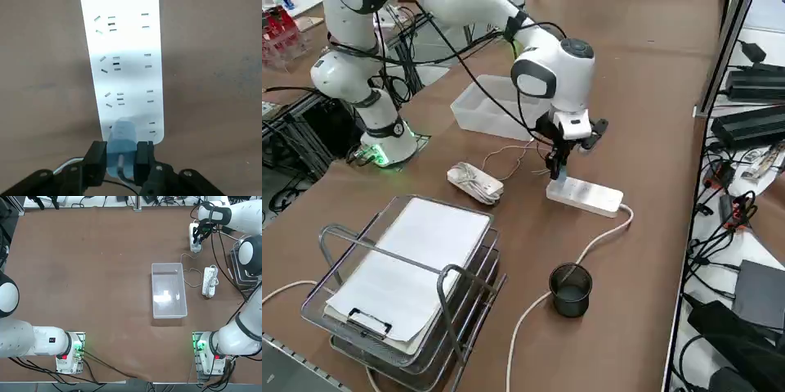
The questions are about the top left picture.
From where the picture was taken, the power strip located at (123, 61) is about 17.9 centimeters away.
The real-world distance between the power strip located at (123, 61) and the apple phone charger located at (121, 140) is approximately 9.0 centimeters.
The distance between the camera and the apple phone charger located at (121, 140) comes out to 13.5 centimeters.
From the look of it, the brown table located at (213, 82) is 21.1 centimeters from the camera.
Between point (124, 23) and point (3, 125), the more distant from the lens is point (3, 125).
